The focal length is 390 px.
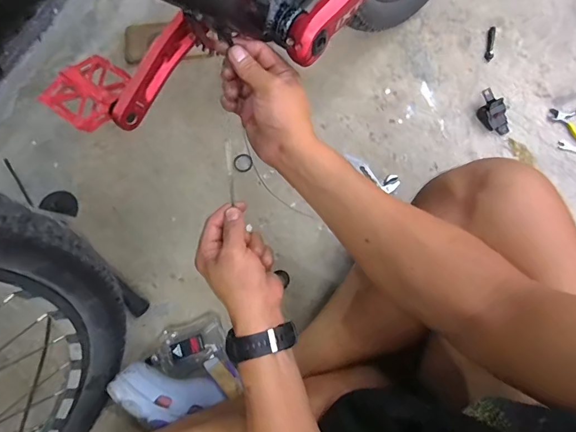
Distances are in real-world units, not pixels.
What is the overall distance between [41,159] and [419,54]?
71.9 cm

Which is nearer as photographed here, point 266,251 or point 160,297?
point 266,251

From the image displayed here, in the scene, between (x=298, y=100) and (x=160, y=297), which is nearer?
(x=298, y=100)

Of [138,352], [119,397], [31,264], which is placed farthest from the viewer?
[138,352]

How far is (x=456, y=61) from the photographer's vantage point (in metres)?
0.727

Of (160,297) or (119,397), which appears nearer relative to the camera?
(119,397)

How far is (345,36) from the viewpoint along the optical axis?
740mm

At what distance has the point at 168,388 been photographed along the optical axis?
1.758 feet

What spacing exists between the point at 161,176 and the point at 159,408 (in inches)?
14.86

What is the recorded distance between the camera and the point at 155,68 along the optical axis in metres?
0.458

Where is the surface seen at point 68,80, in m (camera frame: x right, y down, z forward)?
(-0.260, -0.162, 0.488)

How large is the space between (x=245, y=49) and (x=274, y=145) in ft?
0.334

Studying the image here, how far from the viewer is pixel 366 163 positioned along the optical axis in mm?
679

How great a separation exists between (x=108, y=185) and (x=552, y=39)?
2.855 ft

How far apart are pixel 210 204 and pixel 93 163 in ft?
0.751

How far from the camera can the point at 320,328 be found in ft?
1.723

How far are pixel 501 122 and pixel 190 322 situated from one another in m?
0.633

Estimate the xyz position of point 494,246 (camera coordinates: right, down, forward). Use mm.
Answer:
(212, 31, 390)

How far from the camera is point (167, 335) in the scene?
641 millimetres

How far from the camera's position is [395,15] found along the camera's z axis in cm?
66.2

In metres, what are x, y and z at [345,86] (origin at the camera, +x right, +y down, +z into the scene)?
(0.108, -0.242, 0.729)

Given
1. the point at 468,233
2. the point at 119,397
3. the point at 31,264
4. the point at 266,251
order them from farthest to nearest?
the point at 119,397 > the point at 266,251 > the point at 468,233 > the point at 31,264

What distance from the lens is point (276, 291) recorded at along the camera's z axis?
437 millimetres
